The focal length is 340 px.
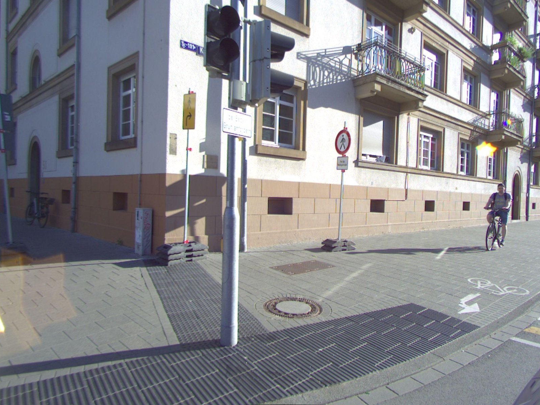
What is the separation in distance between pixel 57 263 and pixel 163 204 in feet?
6.56

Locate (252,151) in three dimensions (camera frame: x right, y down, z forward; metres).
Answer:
(-0.41, -1.16, 7.92)

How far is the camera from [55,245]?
7752mm

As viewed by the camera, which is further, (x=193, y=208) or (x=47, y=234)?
(x=47, y=234)

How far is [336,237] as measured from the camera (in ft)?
32.0

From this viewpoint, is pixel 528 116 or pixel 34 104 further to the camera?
pixel 528 116

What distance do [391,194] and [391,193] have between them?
1.5 inches

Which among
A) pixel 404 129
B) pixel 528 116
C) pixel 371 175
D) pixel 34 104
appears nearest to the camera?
pixel 371 175

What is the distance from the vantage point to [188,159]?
632 cm

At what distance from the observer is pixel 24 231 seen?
10.0 meters

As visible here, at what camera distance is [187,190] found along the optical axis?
6.93m

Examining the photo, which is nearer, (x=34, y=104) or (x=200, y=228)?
(x=200, y=228)

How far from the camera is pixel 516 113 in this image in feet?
55.1

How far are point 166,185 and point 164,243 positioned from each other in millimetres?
1104

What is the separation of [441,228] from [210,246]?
991 centimetres

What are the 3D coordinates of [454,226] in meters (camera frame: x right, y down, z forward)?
(7.95, 1.01, 14.12)

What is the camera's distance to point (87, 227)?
9419mm

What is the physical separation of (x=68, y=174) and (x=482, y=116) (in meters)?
17.9

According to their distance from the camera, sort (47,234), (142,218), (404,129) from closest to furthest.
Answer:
(142,218) < (47,234) < (404,129)

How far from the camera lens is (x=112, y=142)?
26.9 ft

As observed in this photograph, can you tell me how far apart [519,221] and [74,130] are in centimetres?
2227

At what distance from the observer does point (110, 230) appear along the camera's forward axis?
8442mm

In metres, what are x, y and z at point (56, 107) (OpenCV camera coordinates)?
(-7.01, -3.01, 11.32)
